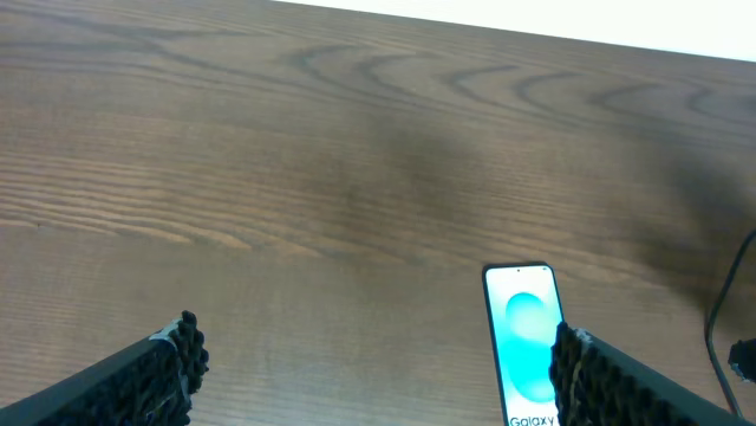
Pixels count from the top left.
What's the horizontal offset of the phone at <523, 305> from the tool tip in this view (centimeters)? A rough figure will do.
right by 14
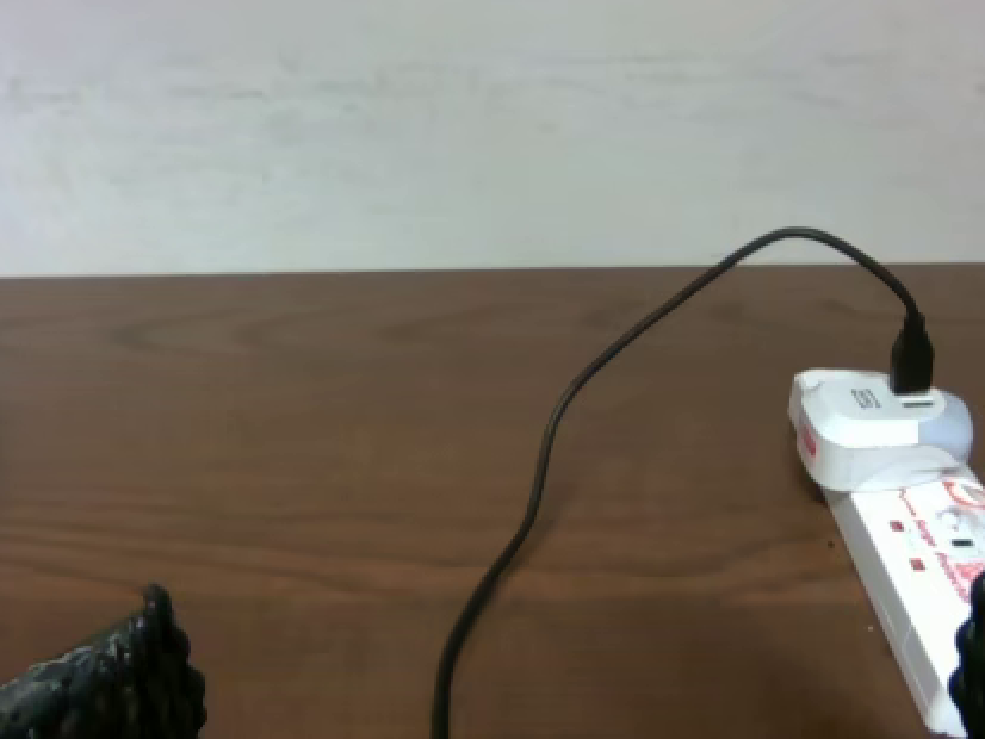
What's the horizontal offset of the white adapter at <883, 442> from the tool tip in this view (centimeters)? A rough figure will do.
right by 13
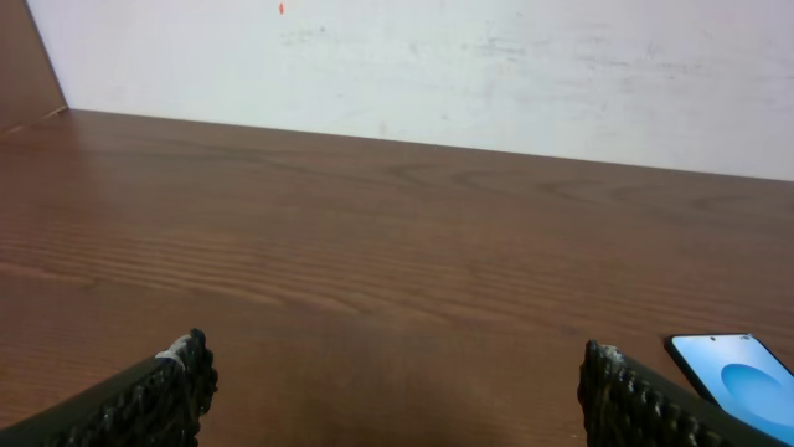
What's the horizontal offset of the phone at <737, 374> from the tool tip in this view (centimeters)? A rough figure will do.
right by 24
